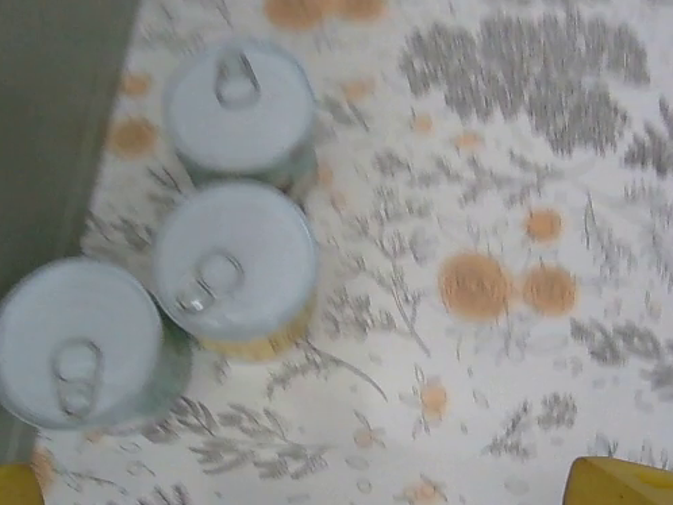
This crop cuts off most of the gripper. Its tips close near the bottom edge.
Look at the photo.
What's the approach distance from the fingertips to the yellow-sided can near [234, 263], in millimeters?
~146 mm.
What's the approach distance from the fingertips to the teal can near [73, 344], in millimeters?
~124 mm.
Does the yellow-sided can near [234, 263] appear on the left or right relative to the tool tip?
Left.
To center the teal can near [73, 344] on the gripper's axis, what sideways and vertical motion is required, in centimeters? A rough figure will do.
Left by 10 cm, down by 4 cm.
